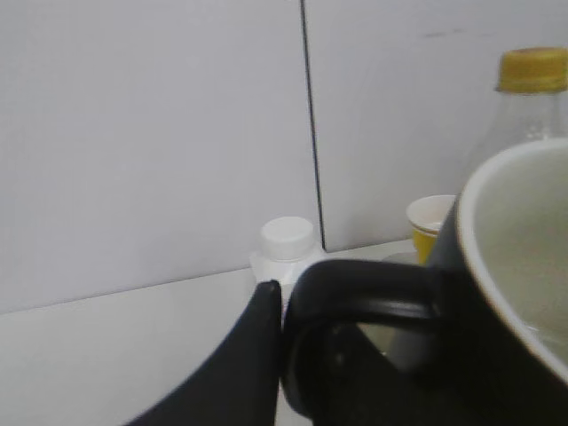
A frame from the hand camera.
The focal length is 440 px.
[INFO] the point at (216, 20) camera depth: 403mm
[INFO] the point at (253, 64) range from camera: 422mm
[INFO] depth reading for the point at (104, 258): 473mm
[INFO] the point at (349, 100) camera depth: 451mm
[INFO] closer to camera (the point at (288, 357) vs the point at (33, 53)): the point at (288, 357)
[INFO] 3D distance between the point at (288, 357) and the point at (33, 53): 407mm
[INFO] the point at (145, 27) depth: 397mm
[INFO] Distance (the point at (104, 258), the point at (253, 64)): 259mm
